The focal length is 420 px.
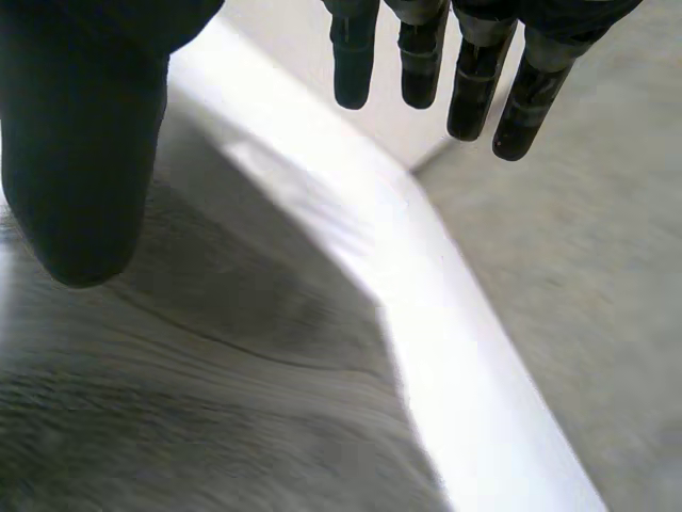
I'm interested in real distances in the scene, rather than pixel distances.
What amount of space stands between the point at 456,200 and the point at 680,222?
344 mm

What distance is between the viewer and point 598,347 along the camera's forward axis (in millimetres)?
563

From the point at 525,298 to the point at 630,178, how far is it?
0.746 ft

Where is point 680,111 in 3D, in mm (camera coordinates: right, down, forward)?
(488, -200, 591)

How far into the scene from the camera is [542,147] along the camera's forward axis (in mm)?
716

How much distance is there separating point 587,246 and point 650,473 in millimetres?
295

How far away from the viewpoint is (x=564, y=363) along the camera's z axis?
0.58m

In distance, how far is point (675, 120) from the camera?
59.2 cm

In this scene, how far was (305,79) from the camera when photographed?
0.66 m

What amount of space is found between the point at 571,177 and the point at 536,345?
27.2 centimetres

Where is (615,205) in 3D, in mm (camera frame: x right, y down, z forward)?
(406, -69, 608)

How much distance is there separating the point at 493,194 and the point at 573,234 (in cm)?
16.0

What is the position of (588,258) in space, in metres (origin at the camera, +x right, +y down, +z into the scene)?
(0.367, 0.009, 0.609)

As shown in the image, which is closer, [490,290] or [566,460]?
[566,460]

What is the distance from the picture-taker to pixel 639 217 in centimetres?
58.1

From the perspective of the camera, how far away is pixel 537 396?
1.880 ft

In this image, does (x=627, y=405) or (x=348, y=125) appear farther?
(x=348, y=125)

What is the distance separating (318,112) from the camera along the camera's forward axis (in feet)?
2.11

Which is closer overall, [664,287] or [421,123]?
[664,287]

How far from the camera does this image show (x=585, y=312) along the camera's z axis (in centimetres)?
58.7

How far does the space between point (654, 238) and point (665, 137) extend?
6.09 inches
